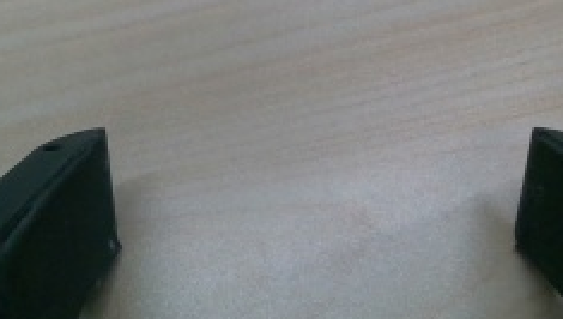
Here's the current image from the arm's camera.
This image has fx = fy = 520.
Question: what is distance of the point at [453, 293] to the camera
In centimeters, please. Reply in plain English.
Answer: Roughly 10.1 centimeters.

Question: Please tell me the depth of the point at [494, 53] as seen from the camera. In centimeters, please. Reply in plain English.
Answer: The point at [494, 53] sits about 12.5 centimeters away.

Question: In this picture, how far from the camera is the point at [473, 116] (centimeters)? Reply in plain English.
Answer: Estimated at 11.7 centimeters.

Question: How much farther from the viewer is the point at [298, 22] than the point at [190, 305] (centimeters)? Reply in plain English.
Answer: I'd say 2.9 centimeters.

